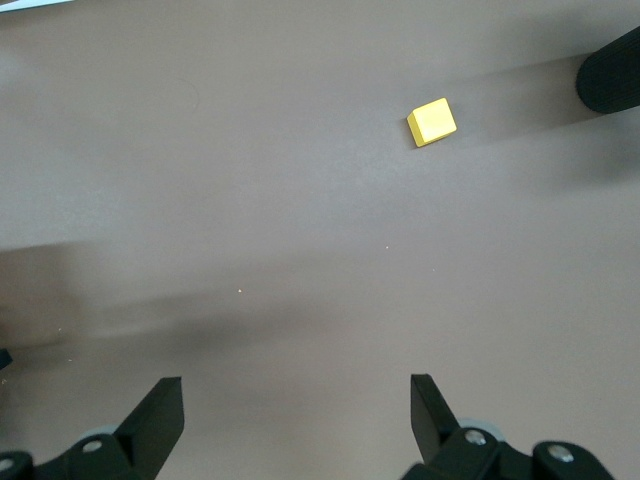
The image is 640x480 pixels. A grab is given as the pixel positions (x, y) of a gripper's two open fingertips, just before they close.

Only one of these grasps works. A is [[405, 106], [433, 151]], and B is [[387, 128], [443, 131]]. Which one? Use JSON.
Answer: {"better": "A", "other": "finger_hits_object"}

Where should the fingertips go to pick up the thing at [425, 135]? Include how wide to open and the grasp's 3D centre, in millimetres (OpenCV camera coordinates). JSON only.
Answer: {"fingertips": [[420, 96], [438, 152]], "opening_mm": 88, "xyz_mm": [160, -175, 578]}

